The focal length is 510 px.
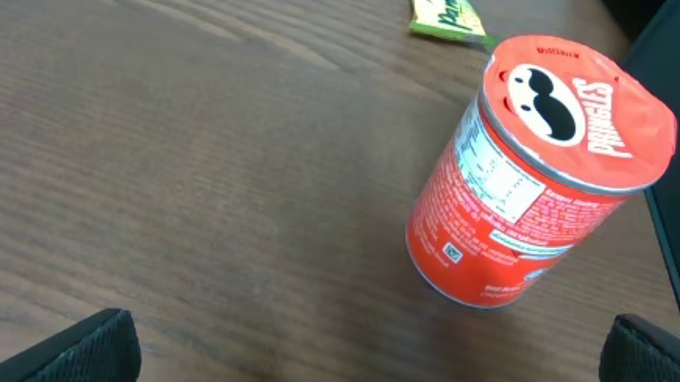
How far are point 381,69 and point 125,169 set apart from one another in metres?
0.16

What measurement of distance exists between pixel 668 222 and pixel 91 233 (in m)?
0.29

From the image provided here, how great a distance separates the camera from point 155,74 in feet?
0.90

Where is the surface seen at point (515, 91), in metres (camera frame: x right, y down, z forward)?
(0.060, -0.034, 0.169)

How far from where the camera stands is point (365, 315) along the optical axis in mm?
221

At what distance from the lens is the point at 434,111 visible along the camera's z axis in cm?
29.6

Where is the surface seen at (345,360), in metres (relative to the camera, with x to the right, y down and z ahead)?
(0.003, 0.068, 0.209)

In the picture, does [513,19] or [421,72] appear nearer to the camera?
[421,72]

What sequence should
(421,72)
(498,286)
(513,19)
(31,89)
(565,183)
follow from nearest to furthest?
(565,183)
(498,286)
(31,89)
(421,72)
(513,19)

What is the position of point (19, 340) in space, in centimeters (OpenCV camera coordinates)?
(-11.7, 5.4, 19.4)

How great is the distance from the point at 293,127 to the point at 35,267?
0.434ft

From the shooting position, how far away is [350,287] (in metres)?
0.23

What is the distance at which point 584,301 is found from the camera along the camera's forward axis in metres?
0.24

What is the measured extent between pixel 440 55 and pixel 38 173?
9.31 inches

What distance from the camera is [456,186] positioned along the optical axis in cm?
19.0

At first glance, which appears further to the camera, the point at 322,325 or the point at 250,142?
the point at 250,142

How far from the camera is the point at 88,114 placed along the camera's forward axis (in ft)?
0.83

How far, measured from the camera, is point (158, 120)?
0.26 m

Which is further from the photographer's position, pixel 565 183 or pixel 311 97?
pixel 311 97

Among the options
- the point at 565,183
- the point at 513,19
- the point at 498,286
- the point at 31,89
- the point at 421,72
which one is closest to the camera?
the point at 565,183

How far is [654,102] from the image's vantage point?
0.18 m

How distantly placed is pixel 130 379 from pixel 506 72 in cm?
14.5

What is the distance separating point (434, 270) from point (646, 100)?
0.11m
